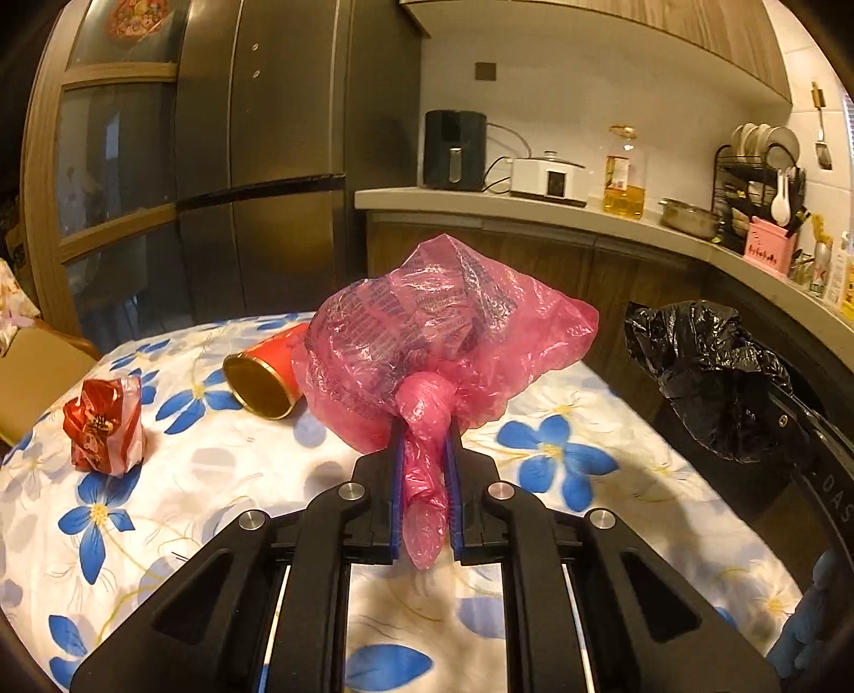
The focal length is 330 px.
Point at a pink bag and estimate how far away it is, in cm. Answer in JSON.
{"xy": [443, 331], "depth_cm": 11.6}
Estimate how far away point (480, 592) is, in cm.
14.2
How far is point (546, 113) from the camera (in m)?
0.998
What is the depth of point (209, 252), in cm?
90.5
